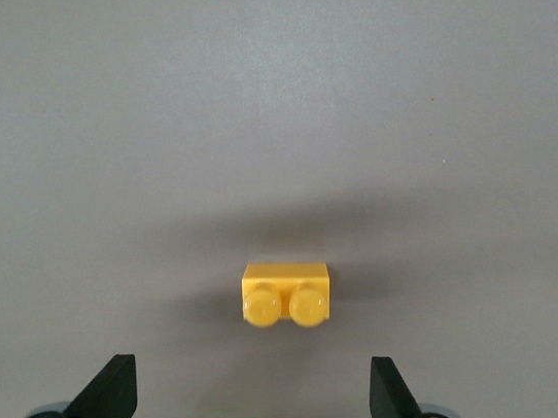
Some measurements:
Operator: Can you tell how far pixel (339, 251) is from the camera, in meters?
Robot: About 0.314 meters from the camera.
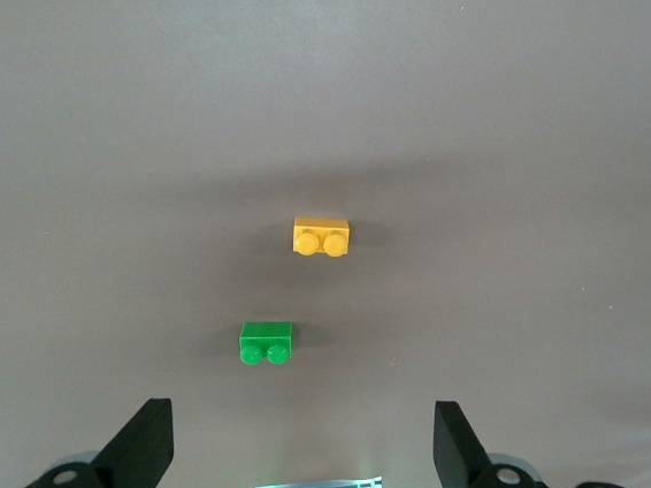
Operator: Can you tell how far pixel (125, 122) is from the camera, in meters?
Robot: About 0.493 meters from the camera.
